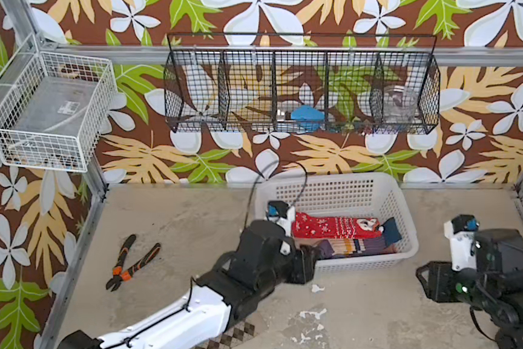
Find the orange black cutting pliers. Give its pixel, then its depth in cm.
(118, 274), 103.4 cm
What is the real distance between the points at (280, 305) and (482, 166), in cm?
69.1
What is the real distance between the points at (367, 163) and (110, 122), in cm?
67.2
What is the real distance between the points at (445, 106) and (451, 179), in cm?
26.3
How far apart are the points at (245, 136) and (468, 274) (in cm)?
66.9
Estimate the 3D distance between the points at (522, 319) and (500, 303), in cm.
3.9
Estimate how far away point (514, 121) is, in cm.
110.5
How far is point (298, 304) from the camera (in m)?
1.000
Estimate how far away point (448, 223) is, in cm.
76.2
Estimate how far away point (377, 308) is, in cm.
99.7
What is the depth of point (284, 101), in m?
1.022
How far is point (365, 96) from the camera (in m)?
1.009
